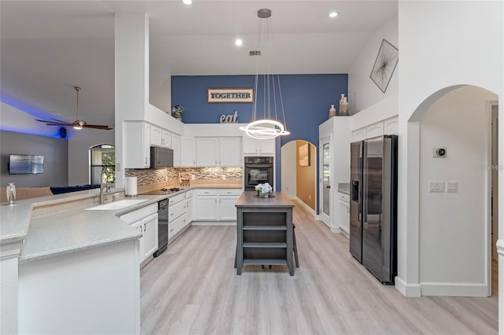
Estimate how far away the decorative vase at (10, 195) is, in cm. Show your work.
Endpoints: (10, 182), (10, 205)
Actual size ~ 20.7 cm
Apparent size = 205 - 182 = 23 px
Focal length ~ 240 px
Depth = focal length * actual size / apparent size = 240 * 20.7 / 23 = 216.0 cm
